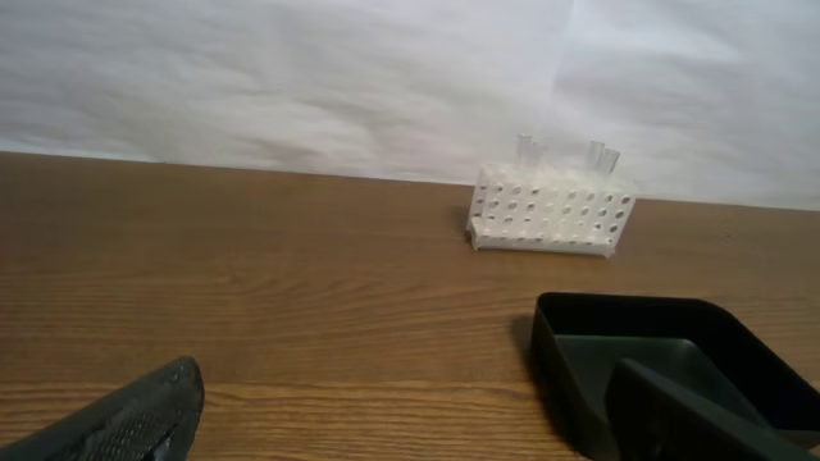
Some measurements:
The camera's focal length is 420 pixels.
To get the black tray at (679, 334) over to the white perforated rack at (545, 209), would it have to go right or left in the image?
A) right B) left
B
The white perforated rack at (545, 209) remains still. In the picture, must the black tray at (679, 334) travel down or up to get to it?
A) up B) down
A
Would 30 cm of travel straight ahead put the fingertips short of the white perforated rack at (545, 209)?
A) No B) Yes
B
